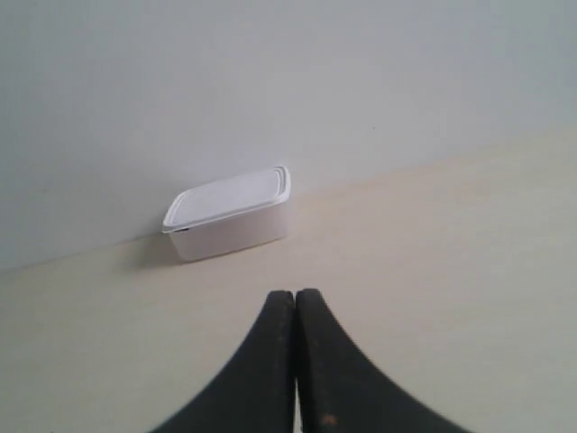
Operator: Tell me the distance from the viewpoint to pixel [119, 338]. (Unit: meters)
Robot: 0.525
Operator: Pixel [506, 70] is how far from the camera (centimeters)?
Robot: 65.7
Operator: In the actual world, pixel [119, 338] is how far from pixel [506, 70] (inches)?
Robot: 25.2
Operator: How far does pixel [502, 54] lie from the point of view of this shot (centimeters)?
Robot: 64.7
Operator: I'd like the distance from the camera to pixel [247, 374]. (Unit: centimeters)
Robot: 7.7
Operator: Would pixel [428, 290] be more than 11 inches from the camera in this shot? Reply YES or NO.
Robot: YES.
